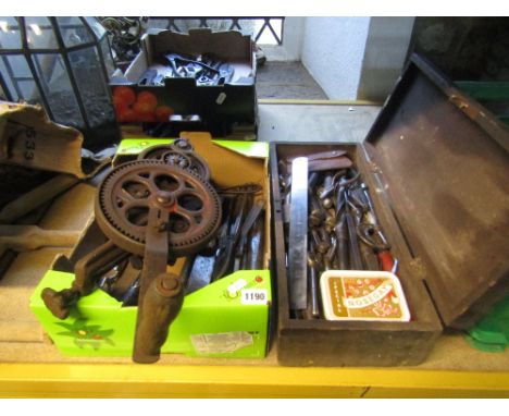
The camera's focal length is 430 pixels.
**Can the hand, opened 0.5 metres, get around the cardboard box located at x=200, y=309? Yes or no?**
yes

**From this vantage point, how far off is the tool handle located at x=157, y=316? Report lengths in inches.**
around 17 inches

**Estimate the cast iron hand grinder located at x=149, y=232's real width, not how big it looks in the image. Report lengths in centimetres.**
around 14 centimetres

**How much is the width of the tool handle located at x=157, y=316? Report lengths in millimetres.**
around 36 millimetres

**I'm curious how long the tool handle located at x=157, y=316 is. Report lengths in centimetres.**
around 10 centimetres

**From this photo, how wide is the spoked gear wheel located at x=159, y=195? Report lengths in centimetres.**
around 16 centimetres

